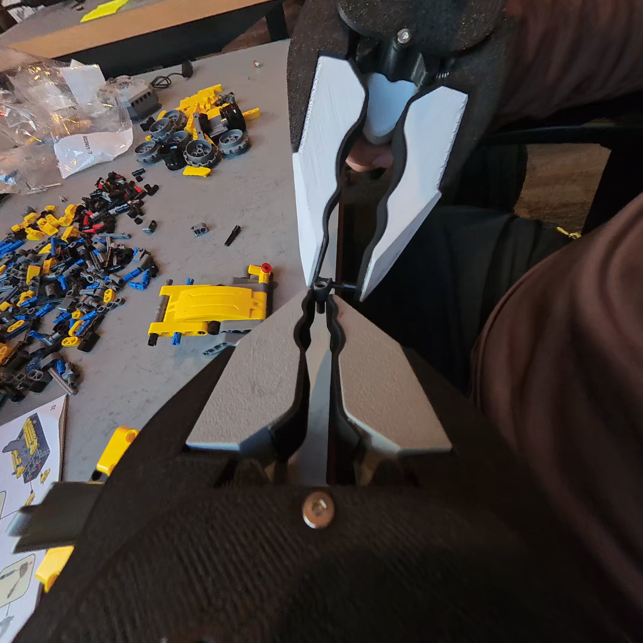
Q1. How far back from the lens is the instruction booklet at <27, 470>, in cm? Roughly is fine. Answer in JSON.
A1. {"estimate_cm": 19}

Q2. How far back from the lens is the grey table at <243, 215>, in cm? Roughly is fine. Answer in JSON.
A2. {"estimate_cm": 28}

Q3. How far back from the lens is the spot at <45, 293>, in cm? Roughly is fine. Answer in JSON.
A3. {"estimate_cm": 27}

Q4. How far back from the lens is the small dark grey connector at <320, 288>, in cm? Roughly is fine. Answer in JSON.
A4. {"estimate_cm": 14}

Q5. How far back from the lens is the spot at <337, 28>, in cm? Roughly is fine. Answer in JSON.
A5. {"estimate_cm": 12}

